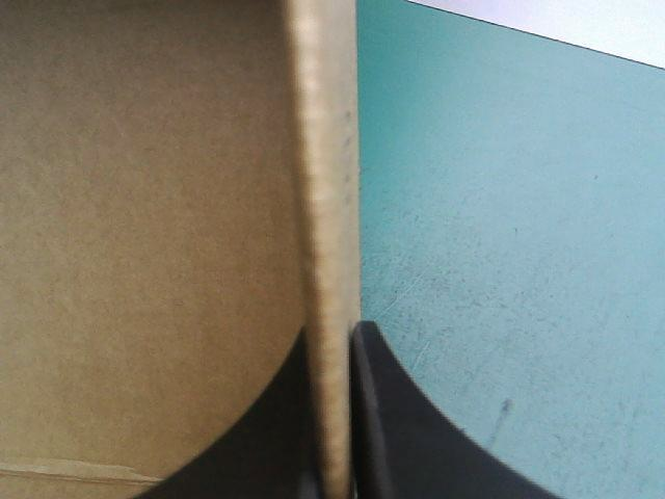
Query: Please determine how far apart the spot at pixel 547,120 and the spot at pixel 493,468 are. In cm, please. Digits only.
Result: 47.7
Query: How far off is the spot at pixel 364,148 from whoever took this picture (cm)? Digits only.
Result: 49.7
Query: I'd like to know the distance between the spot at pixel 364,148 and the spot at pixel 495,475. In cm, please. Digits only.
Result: 44.6
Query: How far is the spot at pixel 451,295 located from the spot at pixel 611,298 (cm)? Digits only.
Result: 12.4
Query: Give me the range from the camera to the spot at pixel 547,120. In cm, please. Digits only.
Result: 48.7
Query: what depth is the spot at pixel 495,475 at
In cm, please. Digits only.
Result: 6.4
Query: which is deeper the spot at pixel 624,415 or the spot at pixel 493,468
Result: spot at pixel 624,415
